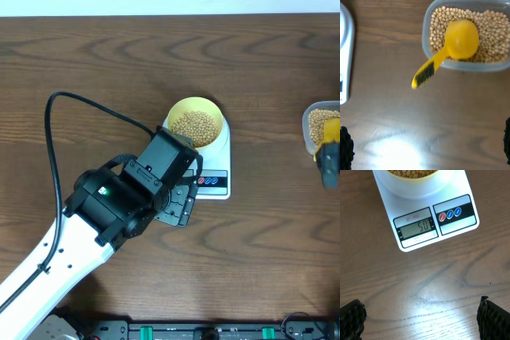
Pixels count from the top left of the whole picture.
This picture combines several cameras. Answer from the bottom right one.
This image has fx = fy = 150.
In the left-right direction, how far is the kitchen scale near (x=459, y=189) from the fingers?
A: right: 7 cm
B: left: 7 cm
A
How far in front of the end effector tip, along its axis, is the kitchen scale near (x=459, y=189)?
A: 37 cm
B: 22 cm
B
